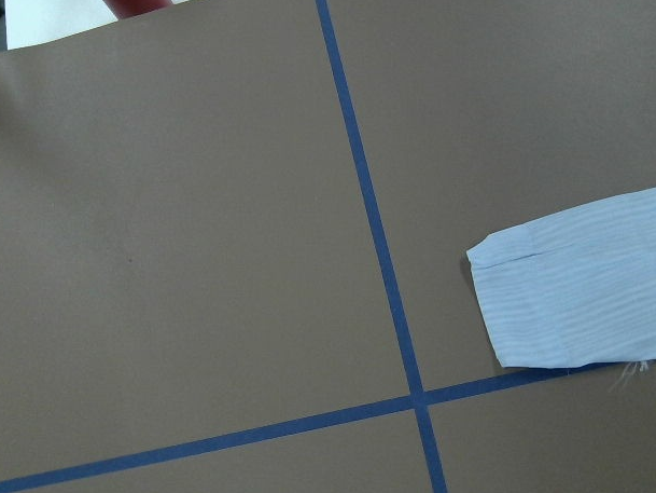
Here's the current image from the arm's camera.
Operator: Can you tell me whether pixel x=381, y=428 or pixel x=7, y=329 is closer to the camera?
Robot: pixel x=381, y=428
Operator: What's the straight distance from pixel x=7, y=329 over to pixel x=381, y=133?
Robot: 35.6cm
Operator: Along the viewing direction, how far away is pixel x=410, y=404?
Robot: 36.9cm
Operator: How far is it from pixel x=206, y=328 over to pixel x=287, y=261?
Robot: 8.4cm
Operator: Tell me the distance from the camera to pixel x=206, y=328.
Robot: 40.1cm
